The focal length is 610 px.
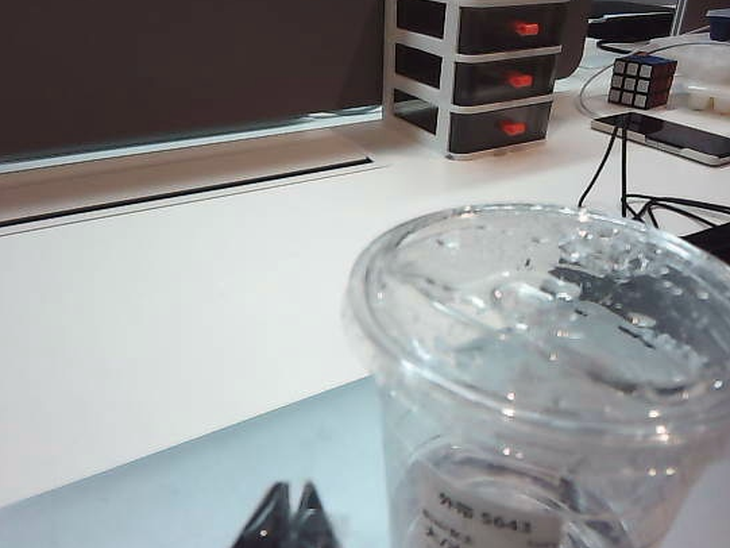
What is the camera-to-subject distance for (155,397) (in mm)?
320

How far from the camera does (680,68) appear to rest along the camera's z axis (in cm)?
82.1

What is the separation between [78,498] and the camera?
23.9 cm

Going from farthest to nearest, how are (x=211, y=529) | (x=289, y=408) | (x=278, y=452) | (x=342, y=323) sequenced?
(x=342, y=323) > (x=289, y=408) > (x=278, y=452) > (x=211, y=529)

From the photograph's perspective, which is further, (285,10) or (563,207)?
(285,10)

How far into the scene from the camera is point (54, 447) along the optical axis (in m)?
0.288

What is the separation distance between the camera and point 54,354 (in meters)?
0.350

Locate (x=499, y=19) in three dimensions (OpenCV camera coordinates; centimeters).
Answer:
(13.1, -24.7, 59.4)

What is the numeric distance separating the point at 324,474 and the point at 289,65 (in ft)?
1.751

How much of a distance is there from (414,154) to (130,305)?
371 millimetres

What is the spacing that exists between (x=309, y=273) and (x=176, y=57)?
325 millimetres

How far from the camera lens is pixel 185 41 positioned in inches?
24.24

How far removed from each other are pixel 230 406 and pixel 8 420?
0.353 ft

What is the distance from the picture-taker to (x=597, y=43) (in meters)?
1.256

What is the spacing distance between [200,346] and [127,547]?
0.150m

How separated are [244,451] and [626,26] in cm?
138.5

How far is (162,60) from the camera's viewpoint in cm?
61.4

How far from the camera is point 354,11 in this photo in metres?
0.680

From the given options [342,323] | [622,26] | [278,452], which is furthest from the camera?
[622,26]

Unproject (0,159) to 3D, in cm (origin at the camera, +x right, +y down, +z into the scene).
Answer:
(-37.6, -11.8, 62.6)

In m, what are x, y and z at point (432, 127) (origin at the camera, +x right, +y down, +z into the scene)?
(0.074, -0.160, 0.668)

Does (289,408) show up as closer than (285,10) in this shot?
Yes
